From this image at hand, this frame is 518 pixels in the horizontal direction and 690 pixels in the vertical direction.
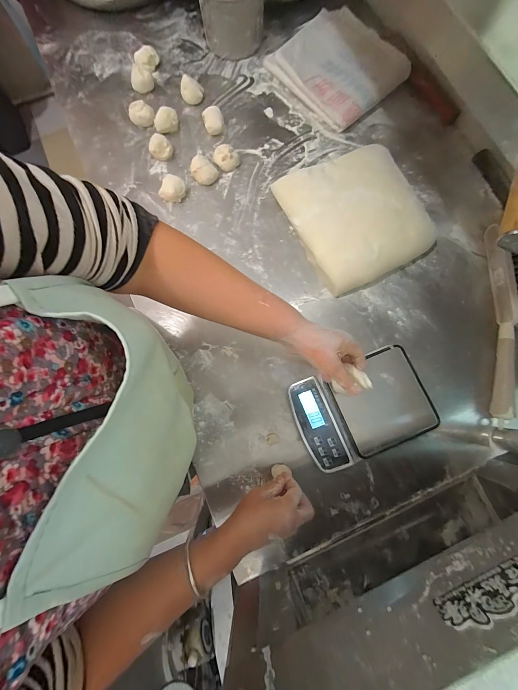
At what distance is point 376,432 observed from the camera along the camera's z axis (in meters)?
0.439

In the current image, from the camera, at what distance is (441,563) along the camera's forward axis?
243mm

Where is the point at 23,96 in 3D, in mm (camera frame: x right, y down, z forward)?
(-1390, -1471, 1615)

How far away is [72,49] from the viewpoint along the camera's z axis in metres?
0.646

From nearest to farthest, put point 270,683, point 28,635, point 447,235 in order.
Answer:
point 28,635
point 270,683
point 447,235

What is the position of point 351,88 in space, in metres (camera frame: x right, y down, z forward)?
(0.200, -0.554, 0.588)

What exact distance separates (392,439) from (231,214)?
516 millimetres

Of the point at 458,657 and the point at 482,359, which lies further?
the point at 482,359

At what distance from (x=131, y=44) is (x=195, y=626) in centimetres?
139.4

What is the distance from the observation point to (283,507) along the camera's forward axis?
1.185 feet

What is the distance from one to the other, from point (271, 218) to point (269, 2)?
1.758 ft

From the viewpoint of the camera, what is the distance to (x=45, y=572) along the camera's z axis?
150mm

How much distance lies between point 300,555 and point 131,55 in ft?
3.619

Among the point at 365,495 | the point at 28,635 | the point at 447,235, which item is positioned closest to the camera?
the point at 28,635

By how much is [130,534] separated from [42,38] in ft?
3.467

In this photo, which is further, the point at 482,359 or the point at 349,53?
the point at 349,53

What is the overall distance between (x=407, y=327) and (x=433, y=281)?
0.366 feet

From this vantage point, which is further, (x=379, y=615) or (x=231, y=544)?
(x=231, y=544)

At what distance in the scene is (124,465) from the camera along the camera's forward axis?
0.203 metres

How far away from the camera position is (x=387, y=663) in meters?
0.187

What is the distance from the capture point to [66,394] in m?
0.181

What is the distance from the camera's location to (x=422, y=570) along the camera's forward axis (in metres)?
0.245

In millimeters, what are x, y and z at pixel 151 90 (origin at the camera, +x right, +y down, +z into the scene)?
(-245, -578, 620)
